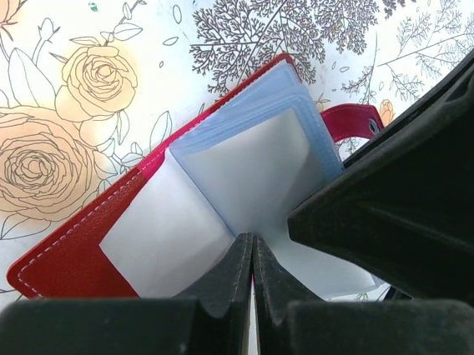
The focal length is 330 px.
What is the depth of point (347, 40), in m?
0.202
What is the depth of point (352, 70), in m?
0.208
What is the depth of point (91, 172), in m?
0.129
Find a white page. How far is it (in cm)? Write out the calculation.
Pixel: (170, 237)
Edges: (117, 268), (204, 196)
Span in pixels = sqrt((204 - 117)^2 + (268 - 196)^2) = 113 px
Physical span: about 4.5 cm
Depth = focal length * physical span / span in pixels = 330 * 4.5 / 113 = 13.1 cm
